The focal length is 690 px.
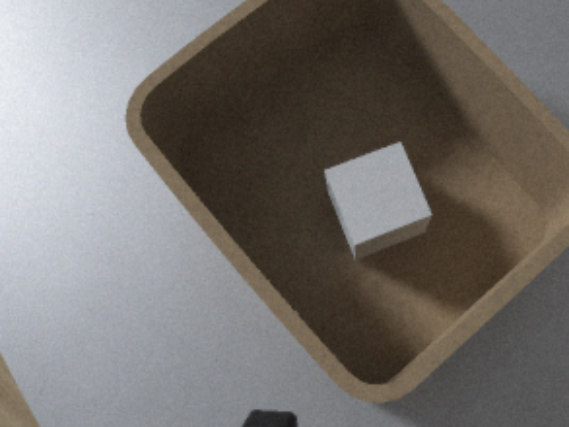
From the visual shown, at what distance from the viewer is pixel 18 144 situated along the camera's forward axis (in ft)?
0.957

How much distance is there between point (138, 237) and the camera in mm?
275

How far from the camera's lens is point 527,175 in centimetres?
24.6

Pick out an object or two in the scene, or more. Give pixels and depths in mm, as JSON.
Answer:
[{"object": "block", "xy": [377, 200], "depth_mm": 235}, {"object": "bin", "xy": [338, 99], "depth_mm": 276}]

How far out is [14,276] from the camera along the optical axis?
278 millimetres

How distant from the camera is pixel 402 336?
25.0cm
